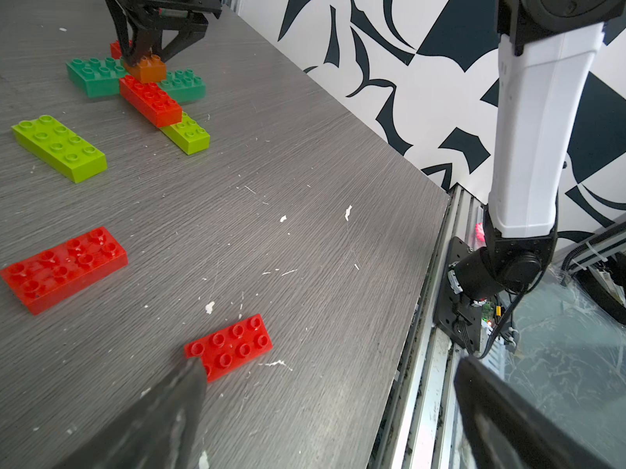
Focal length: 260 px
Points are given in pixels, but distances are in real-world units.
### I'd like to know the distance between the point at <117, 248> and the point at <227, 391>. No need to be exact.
0.14 meters

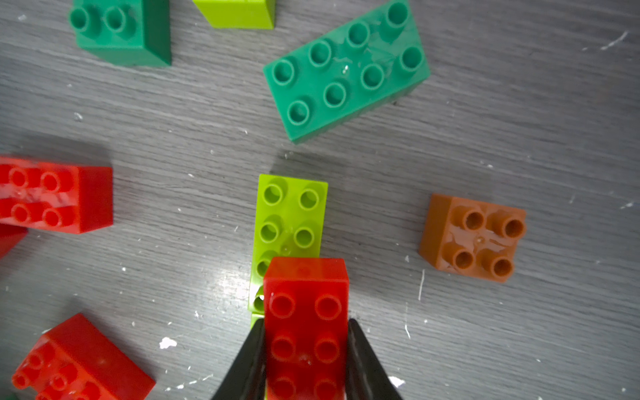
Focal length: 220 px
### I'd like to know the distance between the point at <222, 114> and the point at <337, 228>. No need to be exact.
0.08 meters

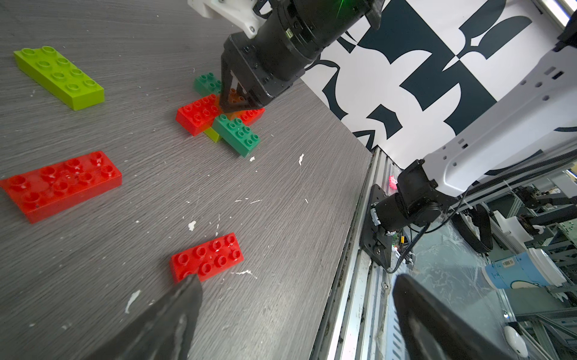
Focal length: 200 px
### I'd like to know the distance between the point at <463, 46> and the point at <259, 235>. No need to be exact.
0.65 meters

